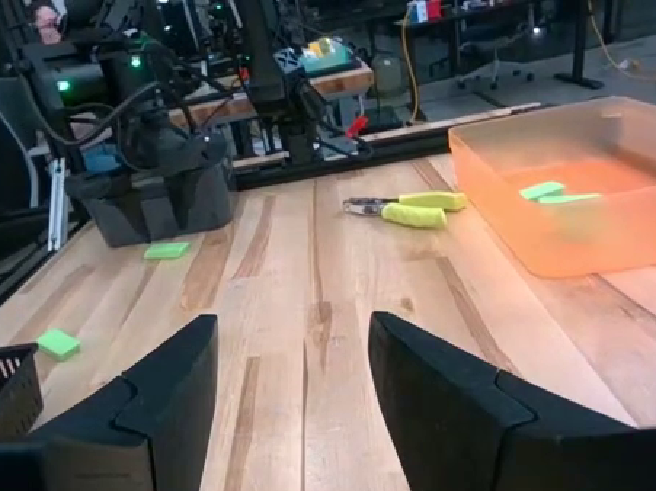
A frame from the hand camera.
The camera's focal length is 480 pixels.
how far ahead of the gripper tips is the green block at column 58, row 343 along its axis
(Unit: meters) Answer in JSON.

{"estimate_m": 0.283}

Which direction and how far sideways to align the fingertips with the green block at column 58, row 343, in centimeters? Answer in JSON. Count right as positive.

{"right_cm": -19.5}

